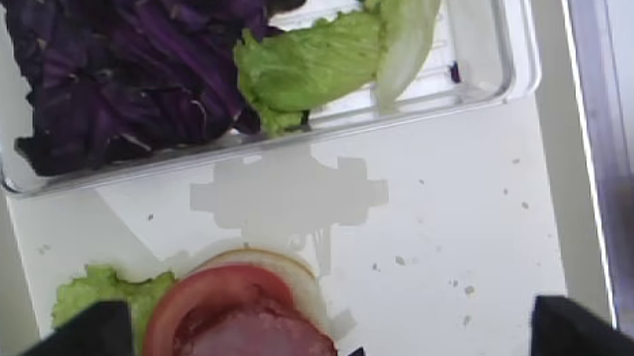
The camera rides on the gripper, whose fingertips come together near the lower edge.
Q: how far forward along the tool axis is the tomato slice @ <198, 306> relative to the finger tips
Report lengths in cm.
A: 12.1 centimetres.
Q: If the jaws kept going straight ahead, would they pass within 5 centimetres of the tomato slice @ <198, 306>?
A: Nope.
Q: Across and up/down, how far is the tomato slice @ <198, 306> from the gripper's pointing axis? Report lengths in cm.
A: Left 5.0 centimetres, down 6.5 centimetres.
